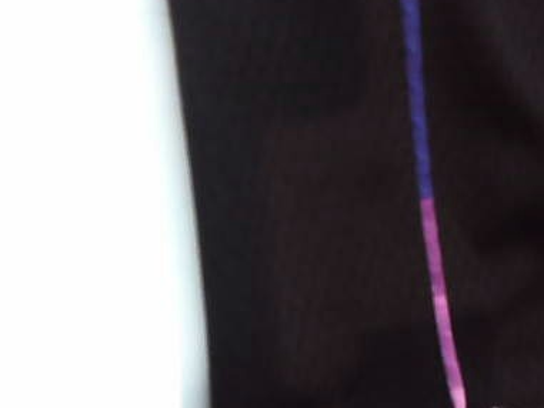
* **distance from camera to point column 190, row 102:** 4 in
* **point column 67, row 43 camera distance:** 4 in
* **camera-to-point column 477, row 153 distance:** 5 in
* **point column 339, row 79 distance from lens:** 4 in
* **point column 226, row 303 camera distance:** 4 in
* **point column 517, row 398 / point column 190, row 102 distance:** 3 in
